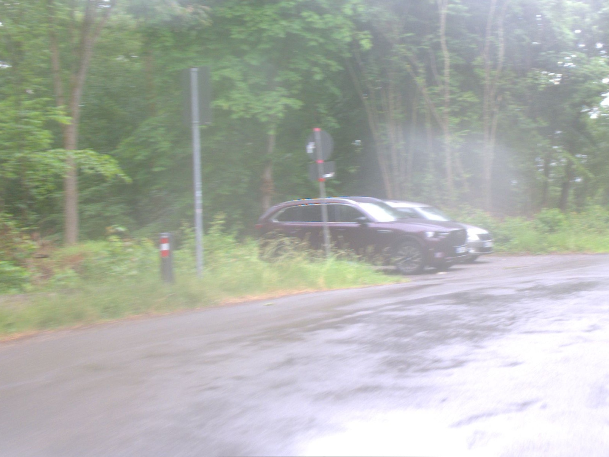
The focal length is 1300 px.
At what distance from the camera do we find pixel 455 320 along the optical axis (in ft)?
48.9

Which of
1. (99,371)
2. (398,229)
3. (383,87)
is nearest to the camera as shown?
(99,371)

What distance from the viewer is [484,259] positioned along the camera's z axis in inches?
1264

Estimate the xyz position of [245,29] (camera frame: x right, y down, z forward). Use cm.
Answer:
(-193, -641, 4239)

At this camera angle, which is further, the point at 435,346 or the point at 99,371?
the point at 435,346

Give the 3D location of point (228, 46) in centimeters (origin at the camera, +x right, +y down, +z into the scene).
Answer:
(-250, -597, 4300)

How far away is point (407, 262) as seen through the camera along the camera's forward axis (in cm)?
2858

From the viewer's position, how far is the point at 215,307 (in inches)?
693

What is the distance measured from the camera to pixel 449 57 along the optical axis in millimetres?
51011

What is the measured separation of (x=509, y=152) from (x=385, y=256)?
2998 cm

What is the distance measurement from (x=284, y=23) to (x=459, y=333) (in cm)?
2950

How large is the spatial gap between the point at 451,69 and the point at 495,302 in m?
34.2

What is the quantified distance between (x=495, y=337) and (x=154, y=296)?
17.8ft

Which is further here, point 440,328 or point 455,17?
point 455,17

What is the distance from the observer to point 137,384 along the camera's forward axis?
10178mm

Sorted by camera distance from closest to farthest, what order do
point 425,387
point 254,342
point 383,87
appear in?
point 425,387
point 254,342
point 383,87

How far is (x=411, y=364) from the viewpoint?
11374mm

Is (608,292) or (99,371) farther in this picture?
(608,292)

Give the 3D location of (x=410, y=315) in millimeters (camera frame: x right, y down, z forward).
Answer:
(1277, 1041, 15702)

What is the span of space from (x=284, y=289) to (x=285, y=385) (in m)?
9.67

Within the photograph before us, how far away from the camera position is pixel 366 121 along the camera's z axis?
5838 cm

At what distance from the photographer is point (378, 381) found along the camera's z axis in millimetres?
10336

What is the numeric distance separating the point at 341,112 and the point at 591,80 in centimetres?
1014
